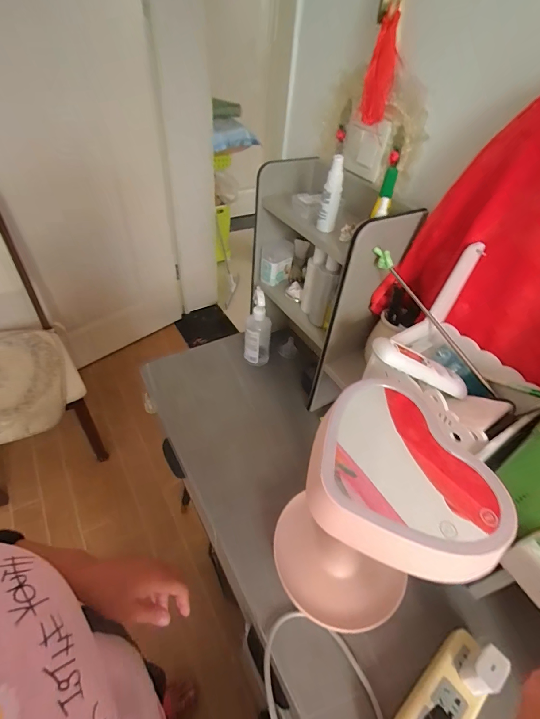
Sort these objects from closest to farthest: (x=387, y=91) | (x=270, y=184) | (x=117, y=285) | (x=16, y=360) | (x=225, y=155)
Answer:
(x=387, y=91) → (x=270, y=184) → (x=16, y=360) → (x=117, y=285) → (x=225, y=155)

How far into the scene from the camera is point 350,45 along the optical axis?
27.20 inches

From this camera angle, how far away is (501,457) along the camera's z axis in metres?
0.395

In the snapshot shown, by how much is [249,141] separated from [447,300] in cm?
171.7

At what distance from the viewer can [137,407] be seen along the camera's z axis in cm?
181.9

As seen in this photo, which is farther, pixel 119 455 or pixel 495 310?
pixel 119 455

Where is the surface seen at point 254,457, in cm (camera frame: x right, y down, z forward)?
(-3.3, 20.5, 72.9)

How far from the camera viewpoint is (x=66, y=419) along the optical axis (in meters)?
1.384

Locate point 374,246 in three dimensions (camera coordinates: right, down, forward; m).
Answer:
(0.146, -0.158, 0.486)

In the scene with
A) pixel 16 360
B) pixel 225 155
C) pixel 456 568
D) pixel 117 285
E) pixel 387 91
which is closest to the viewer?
pixel 456 568

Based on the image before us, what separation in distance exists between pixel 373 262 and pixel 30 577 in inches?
20.16

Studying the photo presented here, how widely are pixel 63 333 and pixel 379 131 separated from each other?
4.637 ft

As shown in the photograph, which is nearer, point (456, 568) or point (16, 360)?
point (456, 568)

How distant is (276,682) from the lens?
0.489m

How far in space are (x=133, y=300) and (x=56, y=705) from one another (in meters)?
1.674

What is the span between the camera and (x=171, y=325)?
6.647 ft

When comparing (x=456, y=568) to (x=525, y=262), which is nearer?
(x=456, y=568)

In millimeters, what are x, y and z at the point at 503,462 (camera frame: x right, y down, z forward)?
(262, 116, 392)

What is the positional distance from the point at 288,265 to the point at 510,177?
40.9 centimetres

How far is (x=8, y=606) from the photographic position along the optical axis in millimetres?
224

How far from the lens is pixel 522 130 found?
14.33 inches

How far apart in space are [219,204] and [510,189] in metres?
2.145

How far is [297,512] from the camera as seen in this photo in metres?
0.546
